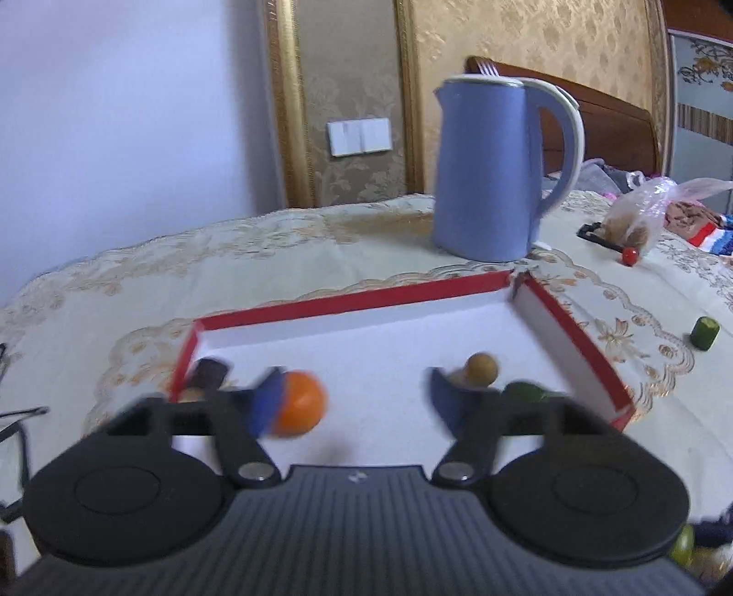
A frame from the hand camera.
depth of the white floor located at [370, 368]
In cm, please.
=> Depth: 26.7 cm.
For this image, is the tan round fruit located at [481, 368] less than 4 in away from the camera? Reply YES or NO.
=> NO.
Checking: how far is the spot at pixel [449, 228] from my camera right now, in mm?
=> The camera is 426 mm from the spot at pixel [449, 228].
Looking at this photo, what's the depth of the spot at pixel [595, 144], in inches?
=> Approximately 46.0 in.
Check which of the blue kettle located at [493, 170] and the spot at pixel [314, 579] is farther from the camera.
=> The blue kettle located at [493, 170] lies farther out.
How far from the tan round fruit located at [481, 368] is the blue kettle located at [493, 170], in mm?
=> Just about 242 mm.
